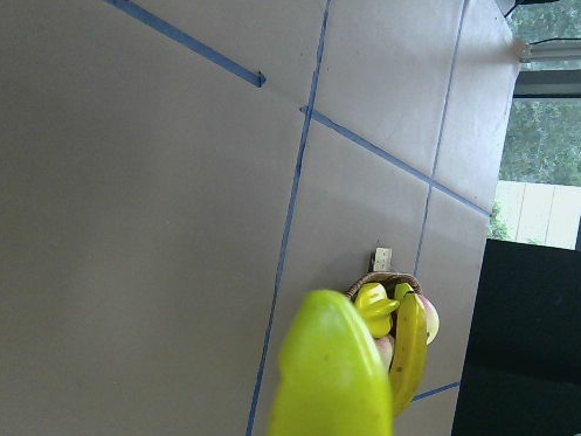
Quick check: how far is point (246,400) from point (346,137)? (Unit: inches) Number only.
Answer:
14
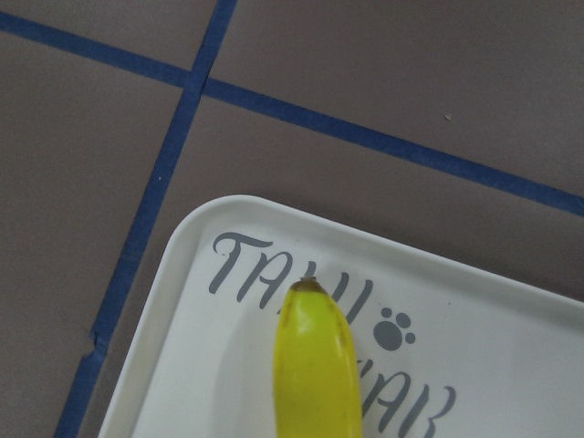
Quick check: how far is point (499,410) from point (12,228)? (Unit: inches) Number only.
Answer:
10
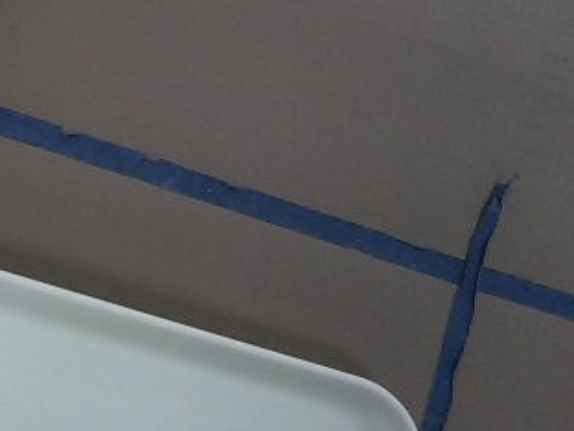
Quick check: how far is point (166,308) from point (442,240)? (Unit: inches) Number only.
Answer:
4
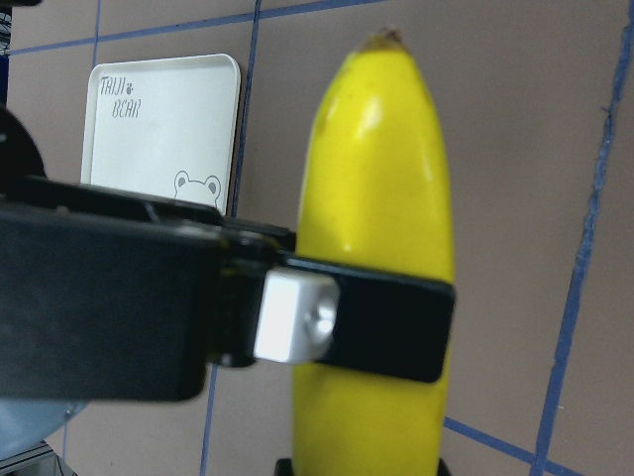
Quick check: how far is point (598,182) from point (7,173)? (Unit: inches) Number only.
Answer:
15
